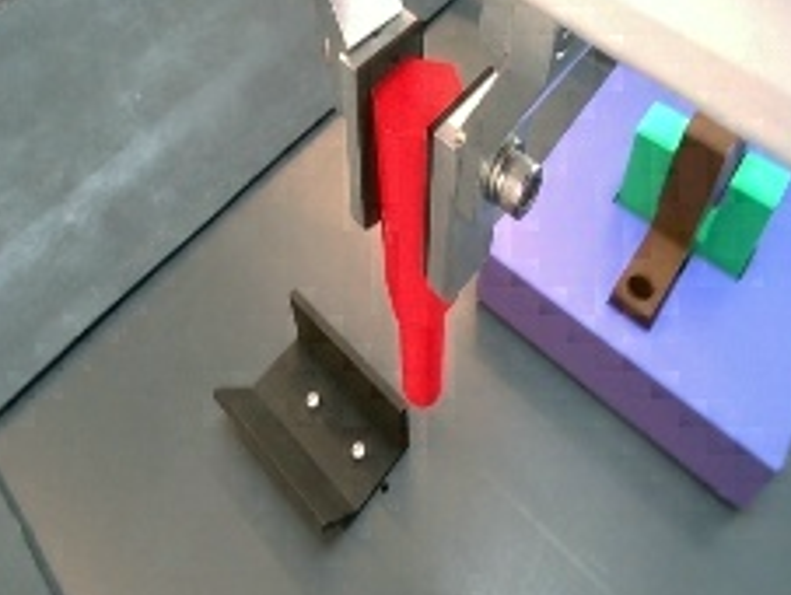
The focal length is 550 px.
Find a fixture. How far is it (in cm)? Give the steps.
Position in the image: (316, 421)
Endpoints: (266, 371), (380, 485)
Size in pixels = √((380 − 266)² + (485 − 371)²) = 161 px
True size ≈ 12.0 cm
Depth = focal length × true size / size in pixels = 550 × 12.0 / 161 = 41.0 cm
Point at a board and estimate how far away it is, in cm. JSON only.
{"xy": [705, 369], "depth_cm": 37.3}
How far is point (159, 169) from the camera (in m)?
0.509
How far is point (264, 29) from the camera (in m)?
0.558
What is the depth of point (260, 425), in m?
0.406
